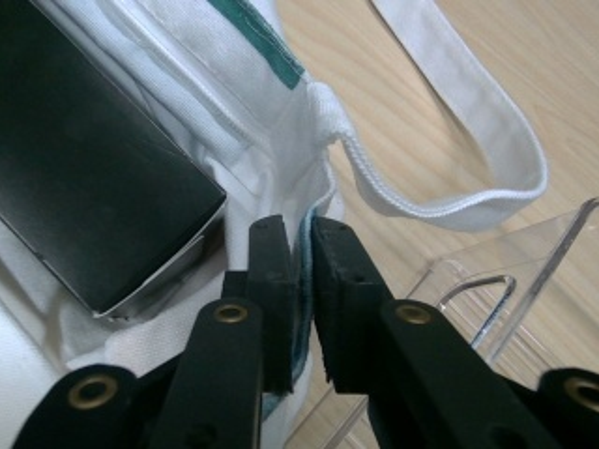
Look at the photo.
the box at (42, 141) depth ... 4 inches
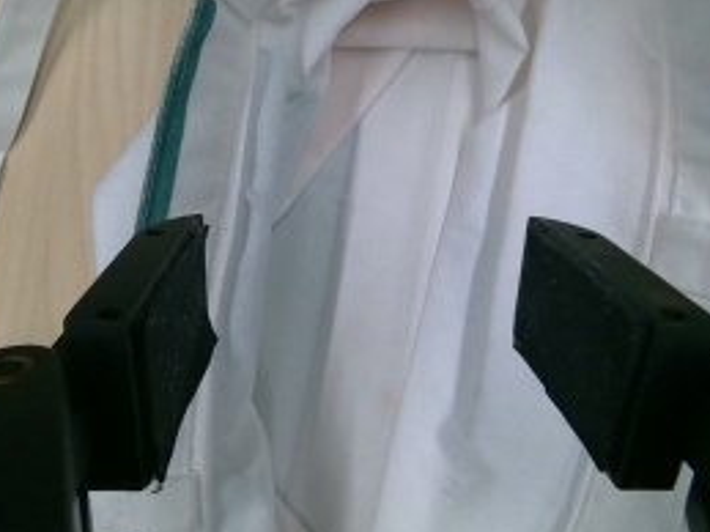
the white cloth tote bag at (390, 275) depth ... 10 inches
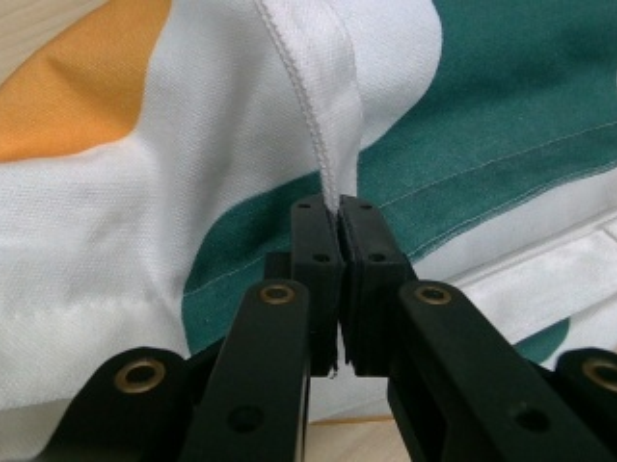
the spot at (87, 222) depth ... 6 inches
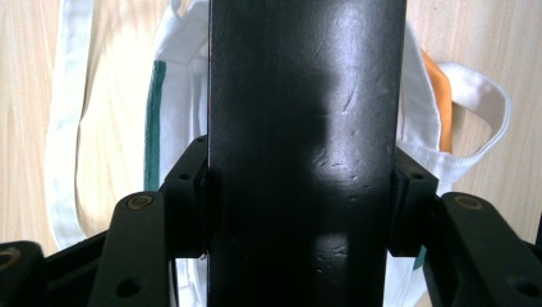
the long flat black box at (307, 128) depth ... 3 inches
